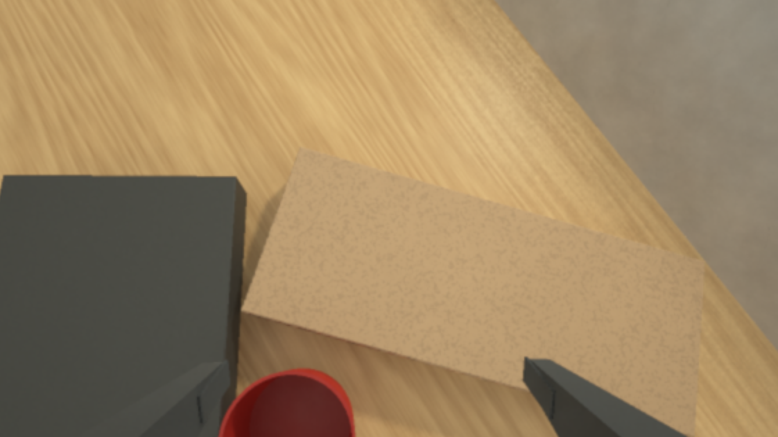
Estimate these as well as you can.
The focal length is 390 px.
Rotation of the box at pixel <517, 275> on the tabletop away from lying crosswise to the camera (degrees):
15
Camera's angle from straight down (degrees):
21
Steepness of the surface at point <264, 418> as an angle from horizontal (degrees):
0
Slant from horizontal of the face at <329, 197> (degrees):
0
